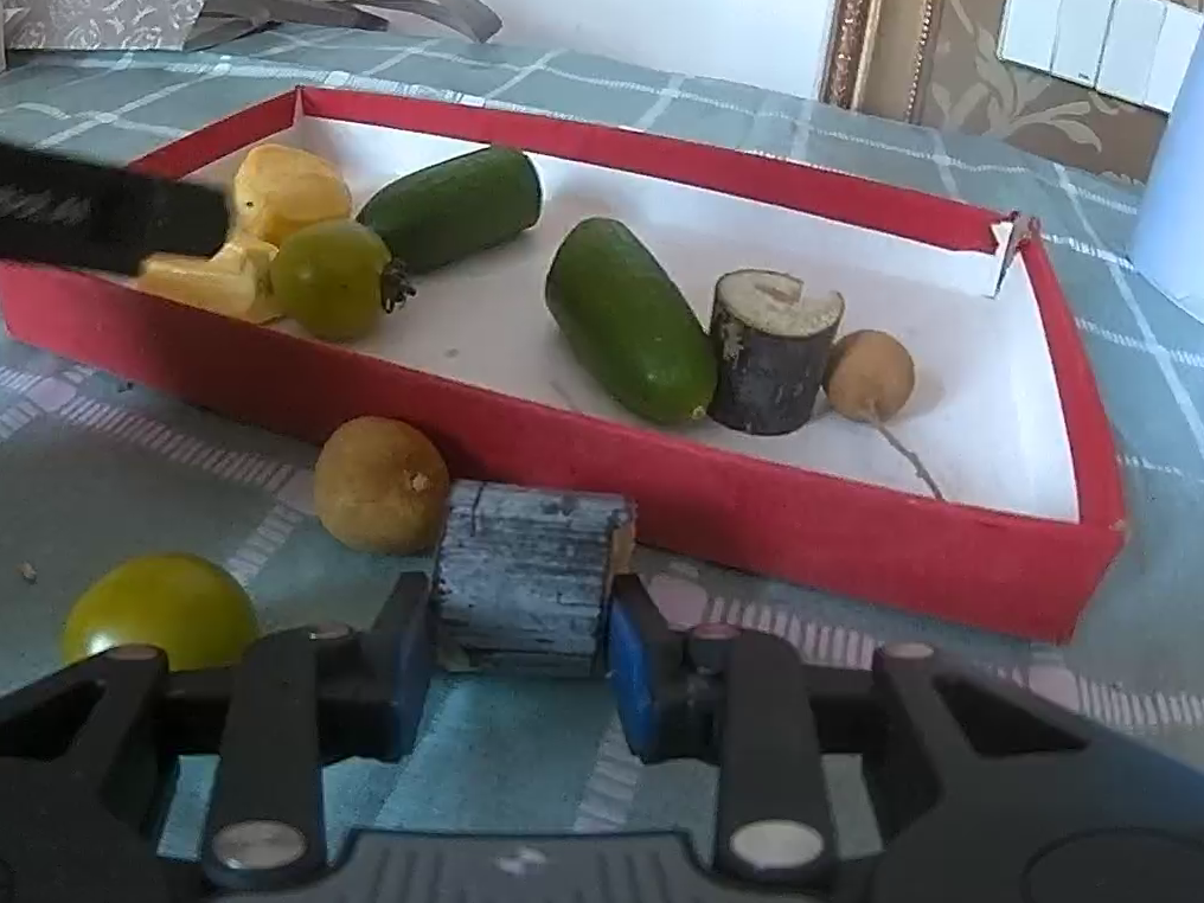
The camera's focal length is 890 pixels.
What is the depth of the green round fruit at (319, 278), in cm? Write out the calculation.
Actual size ~ 3.6 cm
Opposite edges: (268, 273), (388, 285)
Apparent size = sqrt((388 - 268)**2 + (285 - 273)**2) = 121 px
Distance = focal length * actual size / apparent size = 890 * 3.6 / 121 = 26.5 cm
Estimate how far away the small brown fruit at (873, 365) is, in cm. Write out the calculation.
Actual size ~ 2.6 cm
Opposite edges: (862, 422), (881, 331)
Apparent size = sqrt((881 - 862)**2 + (422 - 331)**2) = 93 px
Distance = focal length * actual size / apparent size = 890 * 2.6 / 93 = 24.9 cm
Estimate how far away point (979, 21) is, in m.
0.571
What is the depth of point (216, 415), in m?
0.228
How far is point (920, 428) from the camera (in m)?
0.241
